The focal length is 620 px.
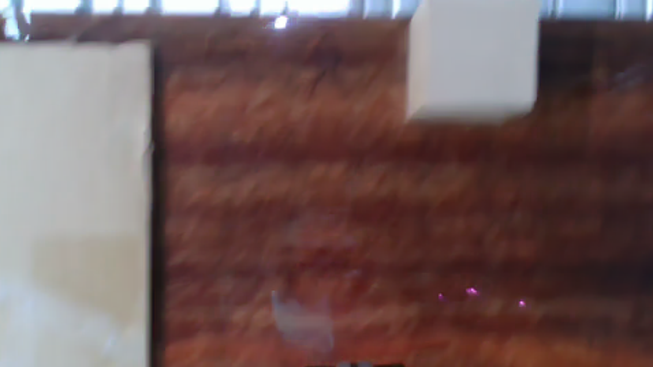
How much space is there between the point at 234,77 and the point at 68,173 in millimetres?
110

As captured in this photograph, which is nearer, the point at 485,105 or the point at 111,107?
the point at 485,105

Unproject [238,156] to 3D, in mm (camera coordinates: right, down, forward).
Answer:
(-53, -16, 374)

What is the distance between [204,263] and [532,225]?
0.201m

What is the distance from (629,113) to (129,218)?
309 mm

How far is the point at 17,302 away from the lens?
36.4 centimetres

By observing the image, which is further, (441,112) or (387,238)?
(387,238)

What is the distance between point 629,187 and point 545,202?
54mm

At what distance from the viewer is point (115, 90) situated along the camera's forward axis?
36.9 centimetres

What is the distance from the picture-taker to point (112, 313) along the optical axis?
36.6 cm

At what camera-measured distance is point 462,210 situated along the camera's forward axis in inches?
14.75

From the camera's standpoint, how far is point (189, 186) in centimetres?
37.4

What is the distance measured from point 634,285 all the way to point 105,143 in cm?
33.1

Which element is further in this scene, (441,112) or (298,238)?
(298,238)

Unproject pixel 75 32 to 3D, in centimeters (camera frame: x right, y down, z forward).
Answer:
(-14.5, -8.8, 37.4)

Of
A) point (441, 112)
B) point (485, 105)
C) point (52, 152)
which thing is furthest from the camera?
point (52, 152)

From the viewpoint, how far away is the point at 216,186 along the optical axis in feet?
1.226

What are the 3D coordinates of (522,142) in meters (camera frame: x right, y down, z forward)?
(0.121, -0.025, 0.376)

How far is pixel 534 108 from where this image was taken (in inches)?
14.81

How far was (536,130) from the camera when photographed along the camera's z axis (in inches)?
14.80

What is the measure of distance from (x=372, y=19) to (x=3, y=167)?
0.230 metres

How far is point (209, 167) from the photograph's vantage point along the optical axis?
37.4 cm

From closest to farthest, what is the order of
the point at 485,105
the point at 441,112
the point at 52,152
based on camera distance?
the point at 485,105 < the point at 441,112 < the point at 52,152
